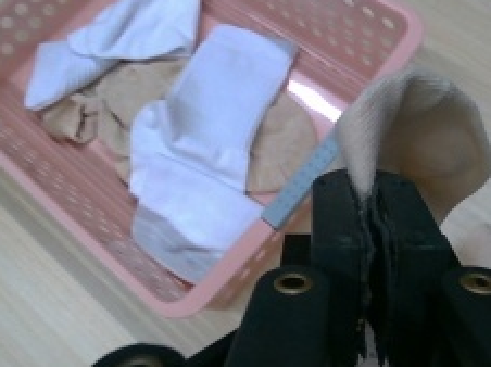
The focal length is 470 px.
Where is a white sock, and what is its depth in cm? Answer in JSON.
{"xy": [192, 131], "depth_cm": 32.2}
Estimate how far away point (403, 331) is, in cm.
7.9
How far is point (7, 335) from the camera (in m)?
0.311
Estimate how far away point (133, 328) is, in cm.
30.4
